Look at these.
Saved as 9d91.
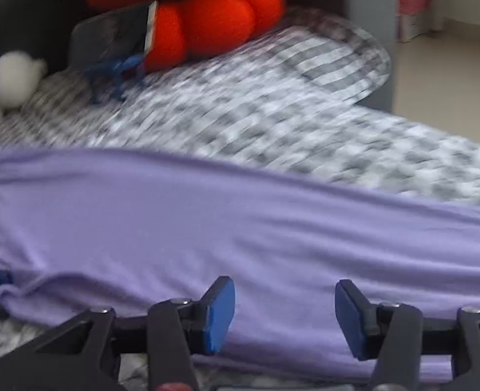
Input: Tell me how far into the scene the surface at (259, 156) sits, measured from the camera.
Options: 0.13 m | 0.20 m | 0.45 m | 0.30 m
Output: 0.30 m
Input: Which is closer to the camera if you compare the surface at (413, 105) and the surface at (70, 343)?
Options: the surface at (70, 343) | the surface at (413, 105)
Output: the surface at (70, 343)
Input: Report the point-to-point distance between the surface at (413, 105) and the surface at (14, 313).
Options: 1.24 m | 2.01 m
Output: 1.24 m
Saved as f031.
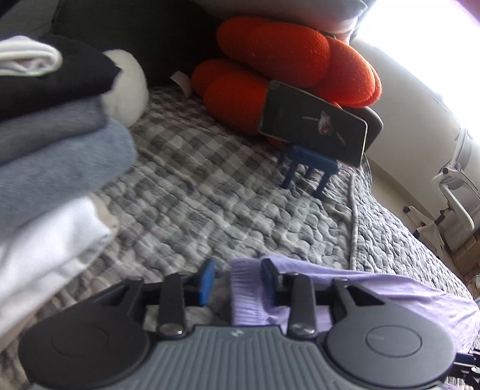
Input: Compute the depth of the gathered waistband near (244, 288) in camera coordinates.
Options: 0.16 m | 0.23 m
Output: 0.16 m
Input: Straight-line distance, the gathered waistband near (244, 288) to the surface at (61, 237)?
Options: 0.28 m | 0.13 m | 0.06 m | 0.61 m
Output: 0.13 m
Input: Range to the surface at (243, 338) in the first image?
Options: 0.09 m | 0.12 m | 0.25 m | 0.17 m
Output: 0.17 m
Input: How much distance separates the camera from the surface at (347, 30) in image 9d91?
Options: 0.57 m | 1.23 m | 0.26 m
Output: 0.57 m
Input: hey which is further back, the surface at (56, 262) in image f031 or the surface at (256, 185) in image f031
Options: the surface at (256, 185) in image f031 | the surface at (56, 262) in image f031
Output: the surface at (256, 185) in image f031
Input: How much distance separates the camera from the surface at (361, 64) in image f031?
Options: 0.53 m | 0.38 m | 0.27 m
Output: 0.27 m
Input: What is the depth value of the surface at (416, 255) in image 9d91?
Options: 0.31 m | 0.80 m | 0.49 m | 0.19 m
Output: 0.19 m
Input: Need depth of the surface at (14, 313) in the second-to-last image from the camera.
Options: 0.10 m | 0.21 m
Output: 0.21 m
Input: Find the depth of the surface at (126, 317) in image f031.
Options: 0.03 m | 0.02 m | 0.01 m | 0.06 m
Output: 0.06 m
